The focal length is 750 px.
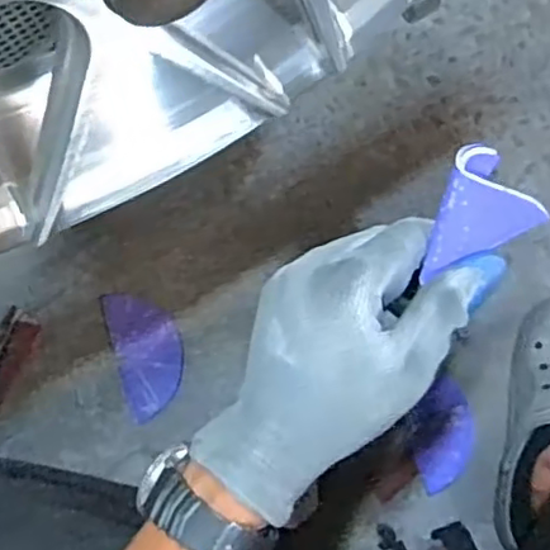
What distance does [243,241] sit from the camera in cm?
88.3

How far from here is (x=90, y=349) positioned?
0.852 meters

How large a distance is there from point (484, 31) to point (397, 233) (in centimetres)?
66.7

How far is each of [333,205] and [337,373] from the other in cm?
56.4

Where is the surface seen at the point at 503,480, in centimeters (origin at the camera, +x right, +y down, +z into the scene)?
(23.0, 20.7, 76.2)

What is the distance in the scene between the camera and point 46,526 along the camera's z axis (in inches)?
15.56

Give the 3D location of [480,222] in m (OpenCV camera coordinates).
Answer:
(0.093, -0.024, 0.338)

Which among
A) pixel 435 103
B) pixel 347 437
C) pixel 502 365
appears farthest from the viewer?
pixel 435 103

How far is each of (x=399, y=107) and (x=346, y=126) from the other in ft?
0.227

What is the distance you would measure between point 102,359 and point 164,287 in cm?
10.6

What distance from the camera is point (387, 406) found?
340 millimetres

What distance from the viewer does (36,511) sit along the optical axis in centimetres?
40.0

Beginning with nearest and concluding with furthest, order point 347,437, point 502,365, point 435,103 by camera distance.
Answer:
1. point 347,437
2. point 502,365
3. point 435,103

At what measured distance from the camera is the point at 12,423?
2.722 ft

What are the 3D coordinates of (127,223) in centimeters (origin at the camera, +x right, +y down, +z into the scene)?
(-17.4, -6.1, 88.5)

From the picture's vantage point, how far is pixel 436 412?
2.667ft

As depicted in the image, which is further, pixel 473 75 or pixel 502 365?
pixel 473 75

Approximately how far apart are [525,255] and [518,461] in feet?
0.781

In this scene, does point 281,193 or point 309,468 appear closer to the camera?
point 309,468

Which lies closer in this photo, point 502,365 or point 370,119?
point 502,365

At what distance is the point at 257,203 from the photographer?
0.889m

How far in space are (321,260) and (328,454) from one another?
0.089m

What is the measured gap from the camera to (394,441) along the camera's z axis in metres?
0.809
